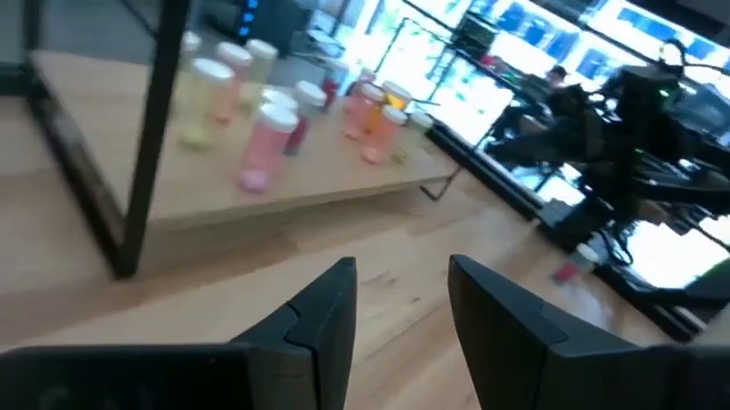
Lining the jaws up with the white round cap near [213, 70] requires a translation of 12.0 centimetres to the left and 5.9 centimetres up.
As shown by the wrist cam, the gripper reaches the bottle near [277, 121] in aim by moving up.
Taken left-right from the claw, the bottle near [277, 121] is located 7.1 centimetres to the left.
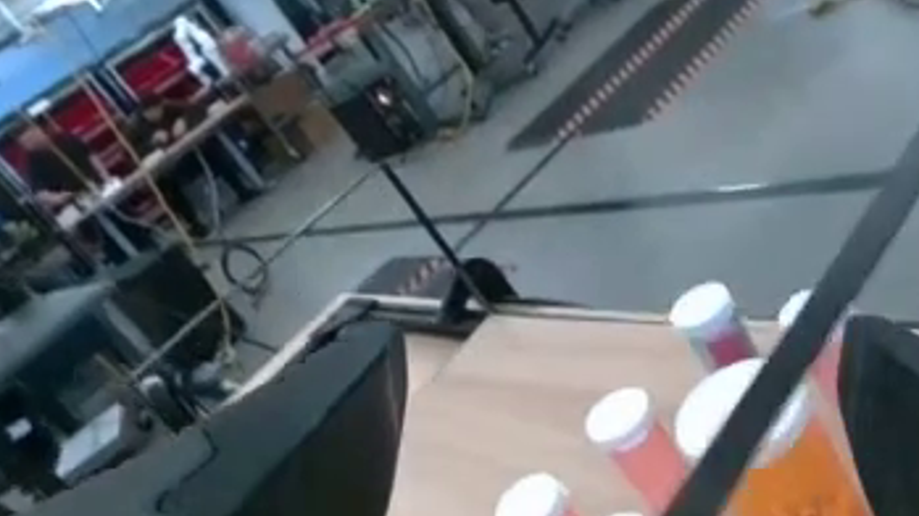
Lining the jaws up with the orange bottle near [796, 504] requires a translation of 7.4 centimetres to the right and 12.7 centimetres down.
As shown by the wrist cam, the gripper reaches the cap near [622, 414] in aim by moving down.
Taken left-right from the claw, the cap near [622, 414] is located 2.3 centimetres to the right.
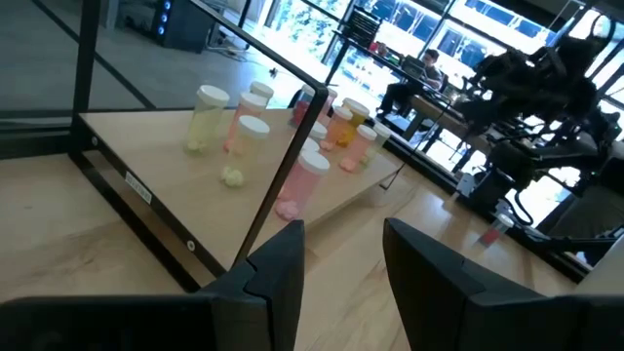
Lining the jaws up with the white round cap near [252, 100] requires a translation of 7.3 centimetres to the left and 2.2 centimetres up.
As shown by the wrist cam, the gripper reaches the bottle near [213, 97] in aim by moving up.
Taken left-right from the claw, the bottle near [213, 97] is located 10.2 centimetres to the left.
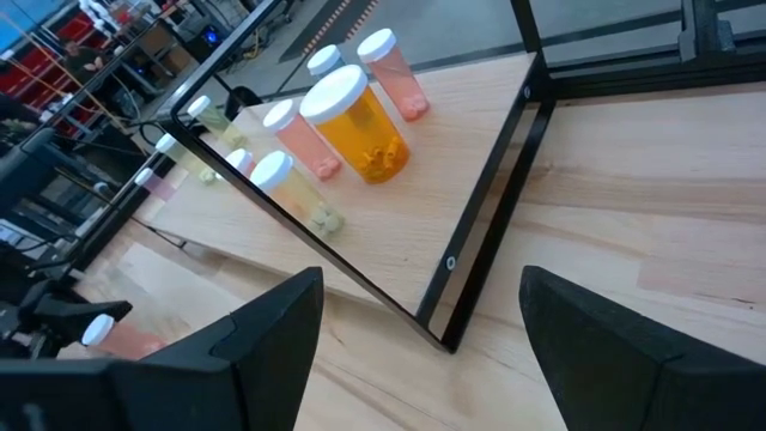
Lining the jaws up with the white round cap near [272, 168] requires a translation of 6.7 centimetres to the left and 0.6 centimetres up.
